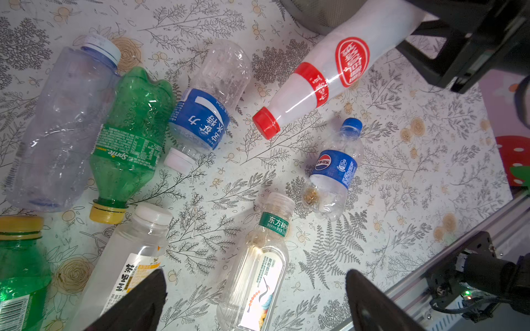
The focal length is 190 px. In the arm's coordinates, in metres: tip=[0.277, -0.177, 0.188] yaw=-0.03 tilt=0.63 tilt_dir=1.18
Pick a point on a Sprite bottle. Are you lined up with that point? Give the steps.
Sprite bottle: pixel (129, 143)
Going straight down, the gripper lands at: (223, 226)
Gap right in the picture: about -0.103 m
Gap up in the picture: about 0.090 m
Picture right, in the arm's axes = (cos(yaw), sin(yaw)) = (cos(-0.03), sin(-0.03)) = (1.000, -0.030)
Picture up, in the arm's axes = (-sin(yaw), cos(yaw)) = (0.030, 1.000)
Move = gap right * picture right + gap up * picture up = -0.103 * (1.000, -0.030) + 0.090 * (0.030, 1.000) = (-0.100, 0.093) m
New position = tip + move = (0.277, -0.177) + (-0.100, 0.093) = (0.177, -0.084) m
Distance to move = sqrt((-0.100)^2 + 0.093^2) = 0.137 m
Lined up (within 0.02 m)? 0.137 >= 0.02, so no
